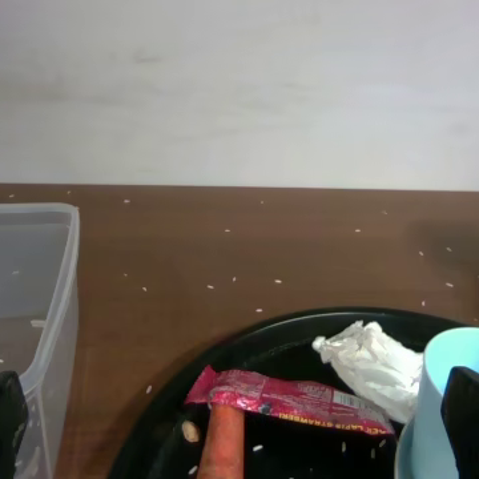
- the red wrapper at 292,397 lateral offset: Right 3.4 centimetres.
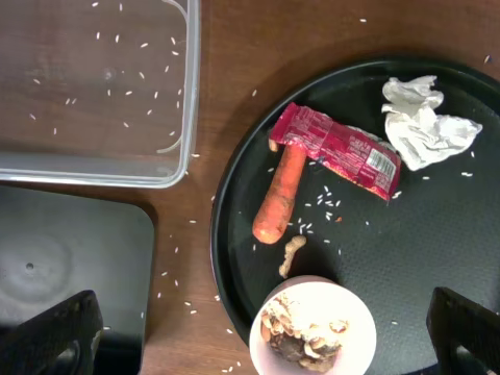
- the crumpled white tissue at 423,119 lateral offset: Right 14.4 centimetres.
